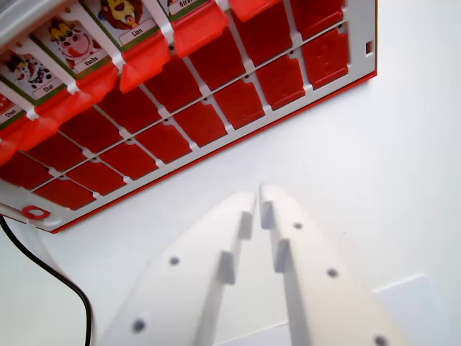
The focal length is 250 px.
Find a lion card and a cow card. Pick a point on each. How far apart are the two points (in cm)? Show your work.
Lion card: pixel (124, 16), depth ≈ 12.8 cm
Cow card: pixel (72, 45), depth ≈ 13.2 cm
Difference across the image ≈ 3.2 cm
Depth difference = 13.2 - 12.8 = 0.4 cm
Distance = √(difference across the image² + depth difference²) = √(3.2² + 0.4²) = 3.2 cm
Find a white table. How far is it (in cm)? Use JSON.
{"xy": [404, 188], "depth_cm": 18.2}
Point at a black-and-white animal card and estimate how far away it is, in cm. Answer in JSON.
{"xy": [27, 73], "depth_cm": 13.6}
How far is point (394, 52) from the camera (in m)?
0.184
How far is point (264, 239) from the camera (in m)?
0.218
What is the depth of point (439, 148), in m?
0.177
